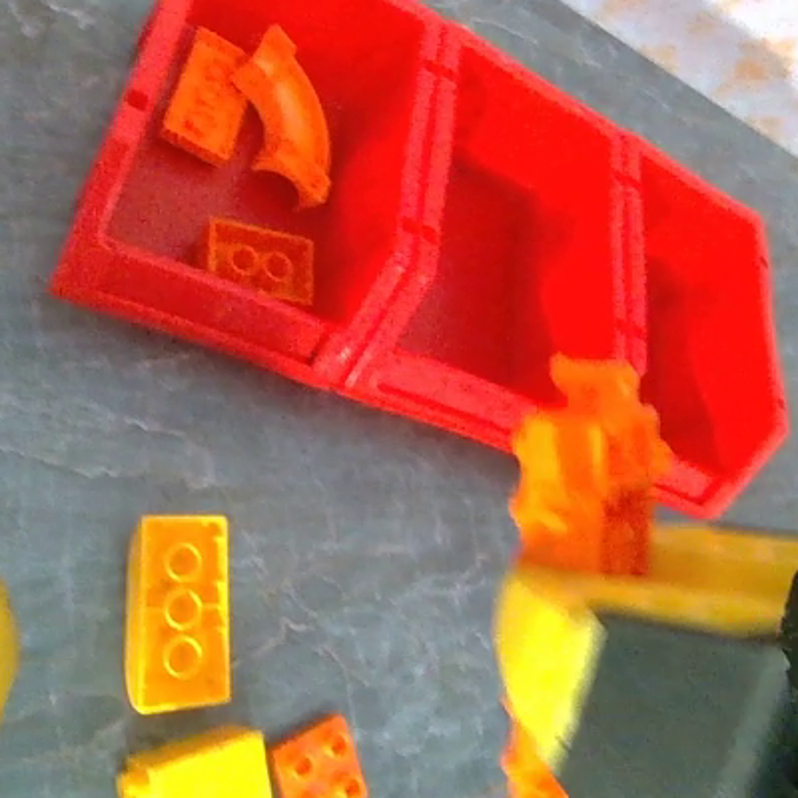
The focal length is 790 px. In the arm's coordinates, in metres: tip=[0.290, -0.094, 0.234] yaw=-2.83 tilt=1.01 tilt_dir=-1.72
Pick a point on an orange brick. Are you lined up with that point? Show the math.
Orange brick: at (178, 567)
Where the gripper would land if it went straight down: (22, 647)
Gap right in the picture: about 0.045 m
Gap up in the picture: about 0.028 m
Picture right, in the arm's axes = (cos(yaw), sin(yaw)) = (cos(-2.83), sin(-2.83)) = (-0.952, -0.307)
Picture up, in the arm's axes = (-sin(yaw), cos(yaw)) = (0.307, -0.952)
Move = gap right * picture right + gap up * picture up = 0.045 * (-0.952, -0.307) + 0.028 * (0.307, -0.952) = (-0.034, -0.040) m
Goal = tip + move = (0.290, -0.094) + (-0.034, -0.040) = (0.256, -0.134) m
Distance to move = sqrt((-0.034)^2 + (-0.040)^2) = 0.052 m
Lined up (within 0.02 m)? 0.052 >= 0.02, so no
